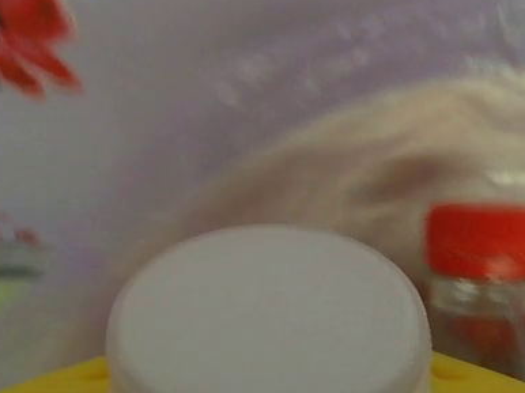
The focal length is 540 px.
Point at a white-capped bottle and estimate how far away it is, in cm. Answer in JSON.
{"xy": [267, 347], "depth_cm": 6.1}
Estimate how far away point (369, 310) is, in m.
0.066
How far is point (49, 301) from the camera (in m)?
0.426
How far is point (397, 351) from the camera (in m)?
0.061
